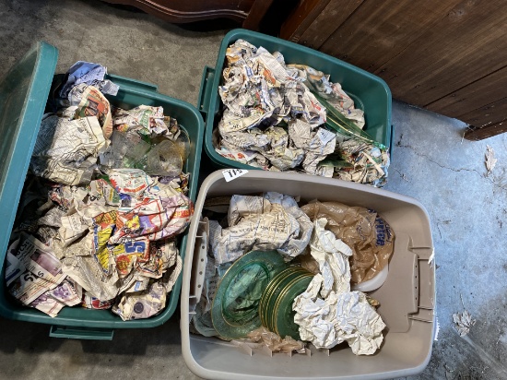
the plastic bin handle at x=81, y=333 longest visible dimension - 15 cm
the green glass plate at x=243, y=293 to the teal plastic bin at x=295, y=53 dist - 69 cm
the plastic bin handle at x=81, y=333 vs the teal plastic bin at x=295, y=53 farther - The teal plastic bin
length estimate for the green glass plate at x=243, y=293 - 25 cm
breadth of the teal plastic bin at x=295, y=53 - 38 cm
